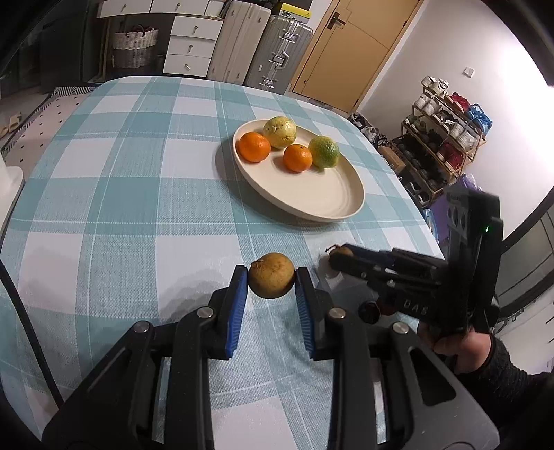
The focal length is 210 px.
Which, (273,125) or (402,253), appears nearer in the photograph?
(402,253)

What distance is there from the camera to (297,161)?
271 mm

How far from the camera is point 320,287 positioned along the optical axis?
0.199 meters

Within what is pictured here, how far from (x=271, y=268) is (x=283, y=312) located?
77mm

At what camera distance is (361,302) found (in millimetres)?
205

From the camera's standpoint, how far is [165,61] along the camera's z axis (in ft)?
3.581

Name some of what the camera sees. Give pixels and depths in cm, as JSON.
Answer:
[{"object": "brownish round fruit", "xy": [272, 279], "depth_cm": 11.4}, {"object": "tabletop", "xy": [104, 208], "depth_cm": 15.9}]

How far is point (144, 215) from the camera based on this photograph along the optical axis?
174mm

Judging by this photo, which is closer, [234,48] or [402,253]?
[402,253]

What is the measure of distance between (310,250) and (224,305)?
0.493 feet

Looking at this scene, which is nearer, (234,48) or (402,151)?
(234,48)

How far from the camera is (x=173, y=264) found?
16.1 centimetres

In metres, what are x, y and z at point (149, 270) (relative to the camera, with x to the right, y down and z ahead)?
(-0.099, 0.044, 0.149)

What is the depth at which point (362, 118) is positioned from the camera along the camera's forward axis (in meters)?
2.088

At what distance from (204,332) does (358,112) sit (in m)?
2.833

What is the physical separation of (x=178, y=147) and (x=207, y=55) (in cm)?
144.4

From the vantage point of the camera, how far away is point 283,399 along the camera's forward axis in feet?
0.398

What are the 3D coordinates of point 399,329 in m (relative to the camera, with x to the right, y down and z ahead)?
(0.050, 0.044, 0.063)
